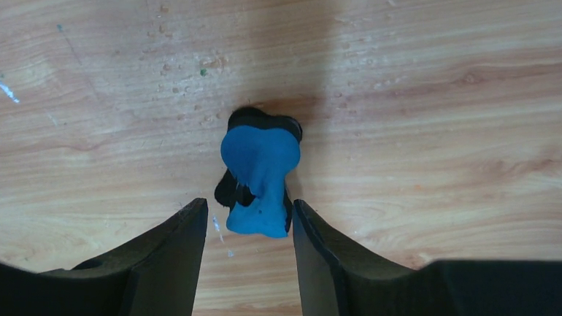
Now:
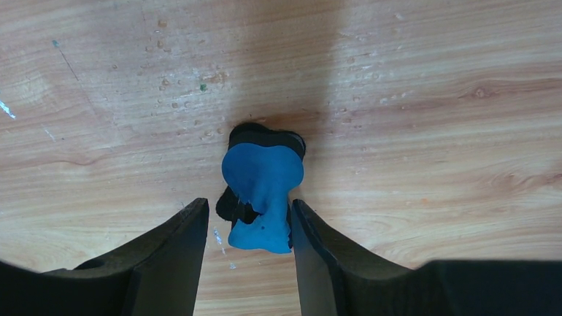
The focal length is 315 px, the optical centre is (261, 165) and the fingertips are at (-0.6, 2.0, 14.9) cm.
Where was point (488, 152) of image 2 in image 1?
[479, 138]
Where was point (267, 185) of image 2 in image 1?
[264, 168]
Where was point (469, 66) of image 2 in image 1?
[460, 52]
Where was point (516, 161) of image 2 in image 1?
[506, 147]
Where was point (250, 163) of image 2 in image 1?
[249, 145]
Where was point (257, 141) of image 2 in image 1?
[255, 124]
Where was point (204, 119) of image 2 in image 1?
[204, 104]
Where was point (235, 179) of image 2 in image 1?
[234, 162]
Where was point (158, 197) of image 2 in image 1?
[157, 183]
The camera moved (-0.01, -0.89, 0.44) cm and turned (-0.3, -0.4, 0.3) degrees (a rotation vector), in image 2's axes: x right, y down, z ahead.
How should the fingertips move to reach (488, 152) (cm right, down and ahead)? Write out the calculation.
In image 1: (479, 138)
Lens distortion: small
Without the rotation = (479, 138) rotated by (0.3, 0.4, -0.3) degrees = (482, 135)
Shift in y = 135 - 152 = -17 px
Pixels from centre = 135 - 165 = -30 px
Depth = (focal length * move down - pixels from centre * move ahead) / shift = (315 * (-0.89) - (-30) * 0.44) / (-17) = (-280.35 - (-13.2)) / (-17) = -267.15 / (-17) = 15.7 cm
Right of the camera: about 11.5 cm
Down from the camera: about -0.6 cm
From the fingertips = (right, down, depth) - fingertips = (11.5, -0.6, 15.7) - (-0.6, 2.0, 14.9) = (12.1, -2.6, 0.8) cm
If I closed now, would that point be between the fingertips? no
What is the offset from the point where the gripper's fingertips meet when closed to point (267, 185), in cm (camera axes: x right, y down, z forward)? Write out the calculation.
In image 1: (264, 168)
Lens distortion: small
Without the rotation = (264, 168) rotated by (0.3, 0.4, -0.3) degrees = (266, 166)
Shift in y = 166 - 185 = -19 px
Pixels from centre = 166 - 165 = 1 px
Depth = (focal length * move down - pixels from centre * move ahead) / shift = (315 * (-0.89) - 1 * 0.44) / (-19) = (-280.35 - 0.44) / (-19) = -280.79 / (-19) = 14.8 cm
Right of the camera = (x - centre x) * depth / focal length = (267 - 261) * 14.8 / 315 = 0.3 cm
Down from the camera = (y - centre y) * depth / focal length = (185 - 165) * 14.8 / 315 = 0.9 cm
From the fingertips = (right, down, depth) - fingertips = (0.3, 0.9, 14.8) - (-0.6, 2.0, 14.9) = (0.9, -1.1, -0.1) cm
If I closed now, would that point be between the fingertips? maybe
